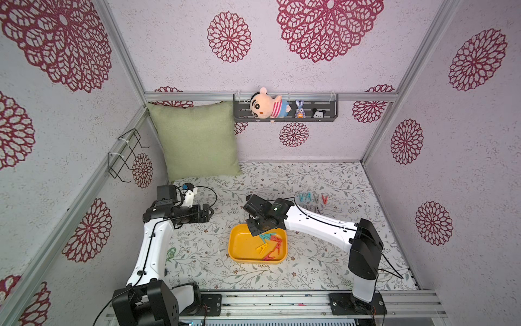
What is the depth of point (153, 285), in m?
0.399
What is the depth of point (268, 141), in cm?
119.0
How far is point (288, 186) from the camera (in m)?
1.125
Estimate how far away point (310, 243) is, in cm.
91.6
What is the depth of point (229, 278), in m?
0.825
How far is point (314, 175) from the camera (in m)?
1.176
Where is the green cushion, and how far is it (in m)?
(210, 131), 0.967 m
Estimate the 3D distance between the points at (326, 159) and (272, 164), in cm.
34.6
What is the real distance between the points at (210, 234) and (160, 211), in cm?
41.5
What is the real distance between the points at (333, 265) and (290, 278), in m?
0.192
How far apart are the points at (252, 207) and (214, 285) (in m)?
0.406
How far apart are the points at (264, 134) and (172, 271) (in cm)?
81.0
